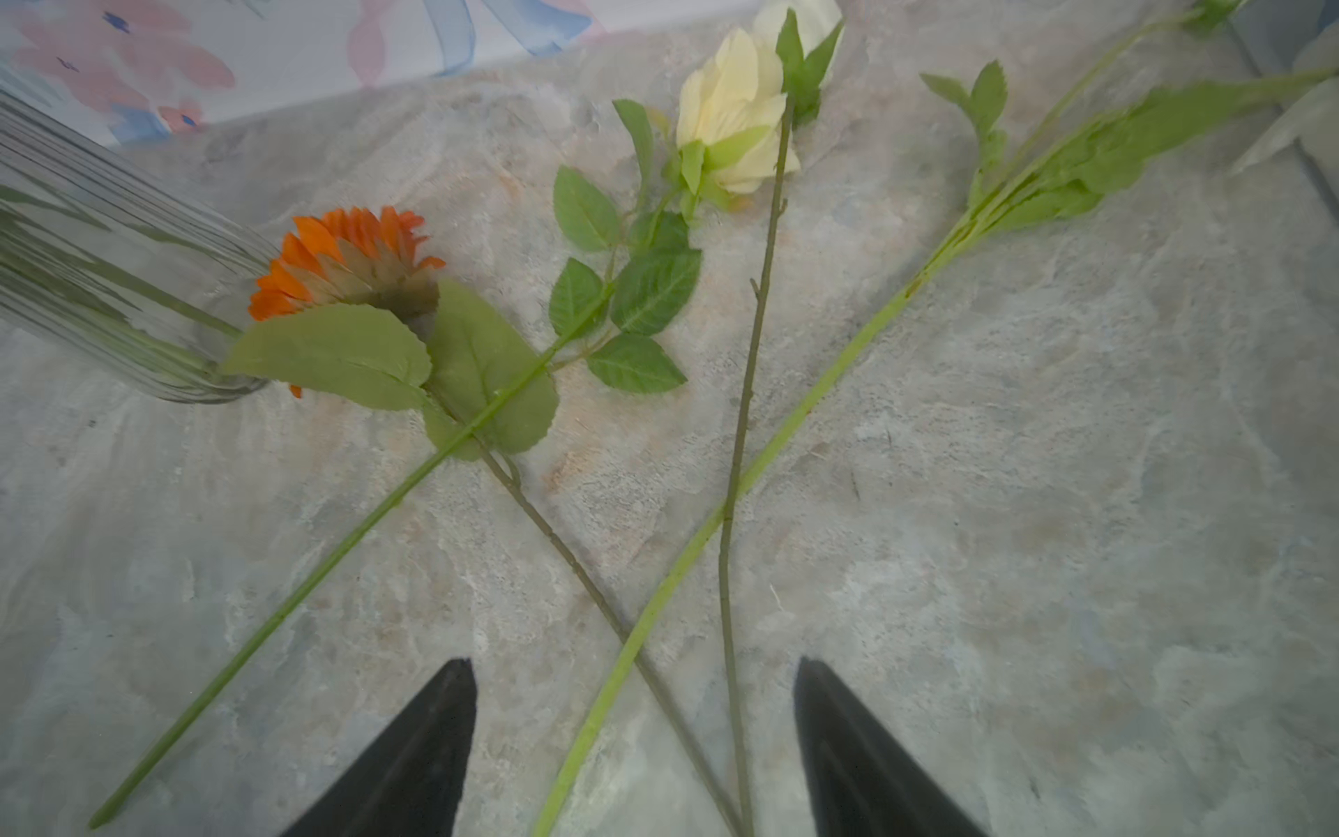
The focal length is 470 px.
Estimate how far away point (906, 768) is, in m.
0.07
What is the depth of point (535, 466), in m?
0.25
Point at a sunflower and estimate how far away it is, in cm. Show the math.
Pixel: (348, 253)
Opposite edges: (271, 264), (444, 262)
Span in pixels = sqrt((444 - 271)^2 + (264 - 262)^2) = 173 px
Real span ≈ 8.9 cm
Depth = focal length * real span / span in pixels = 470 * 8.9 / 173 = 24.2 cm
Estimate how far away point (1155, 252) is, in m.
0.23
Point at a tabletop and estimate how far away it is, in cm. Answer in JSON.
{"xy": [1014, 506], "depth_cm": 20.9}
